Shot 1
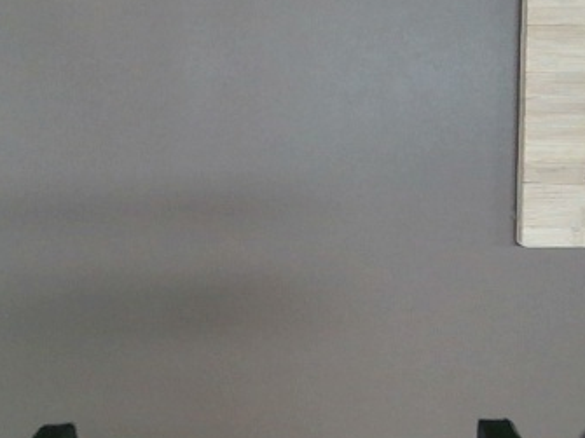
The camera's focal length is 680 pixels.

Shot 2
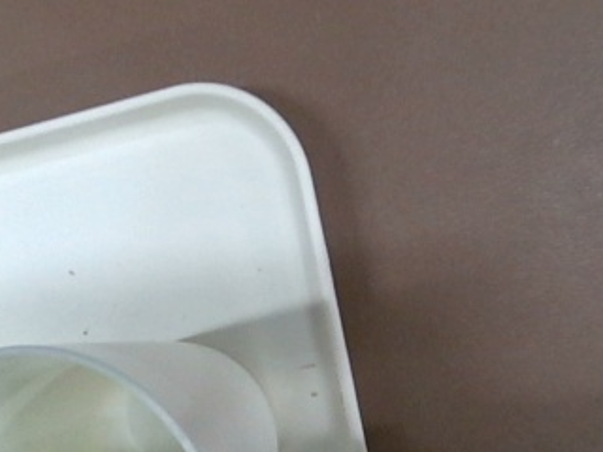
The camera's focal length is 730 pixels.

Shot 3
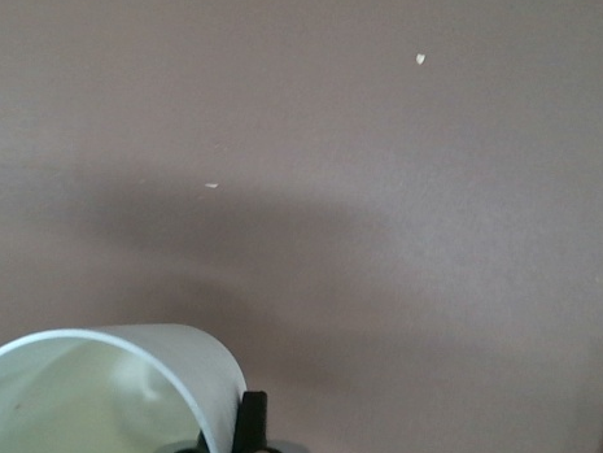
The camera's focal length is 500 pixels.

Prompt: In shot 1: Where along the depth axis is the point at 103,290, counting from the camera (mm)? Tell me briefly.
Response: Roughly 599 mm from the viewpoint.

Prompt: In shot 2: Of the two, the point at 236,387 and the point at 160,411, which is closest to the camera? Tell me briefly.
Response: The point at 160,411, it seems.

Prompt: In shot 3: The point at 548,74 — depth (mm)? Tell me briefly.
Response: 255 mm.

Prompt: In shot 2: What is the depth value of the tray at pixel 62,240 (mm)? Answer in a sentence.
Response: I'd estimate 219 mm.

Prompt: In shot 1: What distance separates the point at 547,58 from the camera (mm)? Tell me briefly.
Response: Roughly 546 mm from the viewpoint.

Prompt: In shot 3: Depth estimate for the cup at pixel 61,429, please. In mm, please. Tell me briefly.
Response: Depth: 158 mm.

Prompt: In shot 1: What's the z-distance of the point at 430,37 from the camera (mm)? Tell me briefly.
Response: About 558 mm from the camera.

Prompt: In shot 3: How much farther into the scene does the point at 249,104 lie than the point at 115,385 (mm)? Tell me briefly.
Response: Close to 80 mm.

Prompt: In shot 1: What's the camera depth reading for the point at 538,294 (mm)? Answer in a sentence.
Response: The depth is 588 mm.

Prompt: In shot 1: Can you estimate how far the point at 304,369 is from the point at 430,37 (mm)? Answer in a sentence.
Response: It comes to 307 mm.

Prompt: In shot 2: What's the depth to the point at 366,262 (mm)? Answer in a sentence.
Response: It's roughly 206 mm from the lens.

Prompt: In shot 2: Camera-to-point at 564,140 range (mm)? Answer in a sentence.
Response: Its depth is about 196 mm.

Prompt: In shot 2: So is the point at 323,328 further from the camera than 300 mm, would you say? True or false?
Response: False

